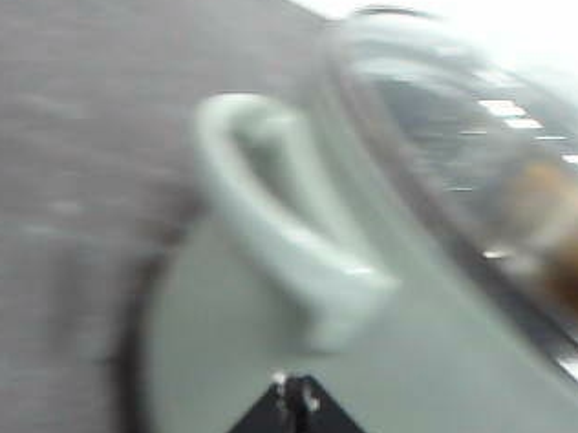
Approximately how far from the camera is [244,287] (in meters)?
0.225

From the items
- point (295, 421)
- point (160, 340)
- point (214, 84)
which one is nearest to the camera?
point (295, 421)

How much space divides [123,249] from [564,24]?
0.694m

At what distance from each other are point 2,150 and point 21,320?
0.104 metres

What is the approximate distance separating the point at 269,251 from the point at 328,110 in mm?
53

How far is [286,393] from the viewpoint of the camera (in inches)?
4.80

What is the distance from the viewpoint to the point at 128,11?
1.862ft

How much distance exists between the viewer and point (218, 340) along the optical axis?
0.231 m

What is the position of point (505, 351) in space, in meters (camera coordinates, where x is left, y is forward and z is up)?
(-0.046, 0.175, -0.029)

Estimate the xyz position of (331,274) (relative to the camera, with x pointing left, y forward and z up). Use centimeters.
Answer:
(-1.0, 18.6, -1.3)

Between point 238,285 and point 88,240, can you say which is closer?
point 238,285

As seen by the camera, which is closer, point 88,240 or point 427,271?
point 427,271

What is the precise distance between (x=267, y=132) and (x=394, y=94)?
0.097 meters

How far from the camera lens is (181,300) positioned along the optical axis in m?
0.255

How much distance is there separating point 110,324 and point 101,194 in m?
0.084

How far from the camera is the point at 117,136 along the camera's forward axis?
432 millimetres

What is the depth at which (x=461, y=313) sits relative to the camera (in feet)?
0.589

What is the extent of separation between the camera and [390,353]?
190 millimetres

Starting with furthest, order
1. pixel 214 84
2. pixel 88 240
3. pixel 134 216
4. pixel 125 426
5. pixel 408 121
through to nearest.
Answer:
pixel 214 84 → pixel 134 216 → pixel 88 240 → pixel 408 121 → pixel 125 426

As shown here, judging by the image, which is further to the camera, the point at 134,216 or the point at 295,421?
the point at 134,216

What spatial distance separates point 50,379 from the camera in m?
0.282

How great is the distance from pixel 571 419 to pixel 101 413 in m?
0.166

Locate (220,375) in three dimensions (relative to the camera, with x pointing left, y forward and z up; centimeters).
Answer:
(1.9, 22.7, -4.4)
